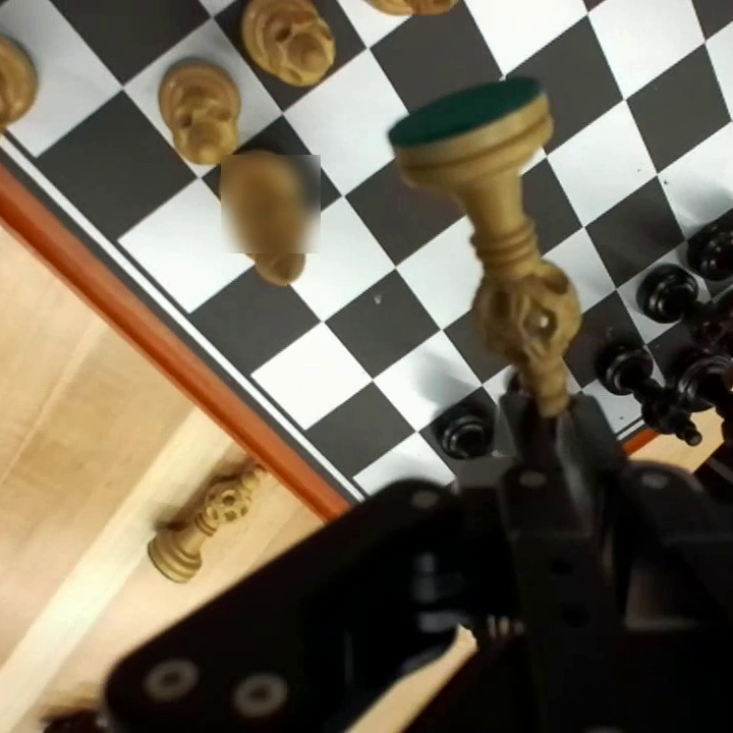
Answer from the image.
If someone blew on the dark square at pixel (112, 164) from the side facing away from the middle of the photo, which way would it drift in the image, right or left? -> right
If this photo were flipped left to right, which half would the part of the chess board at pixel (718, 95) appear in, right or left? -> left
